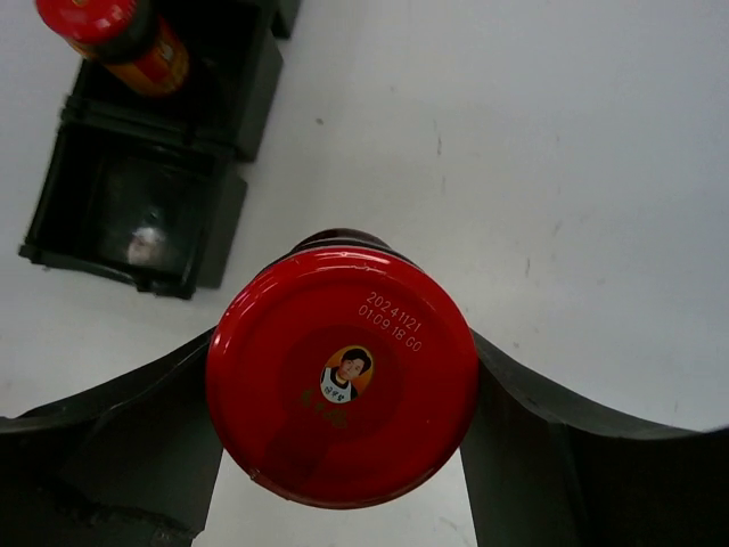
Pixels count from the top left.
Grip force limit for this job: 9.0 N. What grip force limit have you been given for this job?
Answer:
The grip force limit is 9.0 N.
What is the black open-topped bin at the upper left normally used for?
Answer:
Holding or sorting small items
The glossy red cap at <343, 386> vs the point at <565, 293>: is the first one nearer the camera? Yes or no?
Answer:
Yes
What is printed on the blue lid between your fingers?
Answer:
The lid is red, not blue; it has a portrait and a printed code
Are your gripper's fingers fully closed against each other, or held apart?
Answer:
Held apart, around a jar
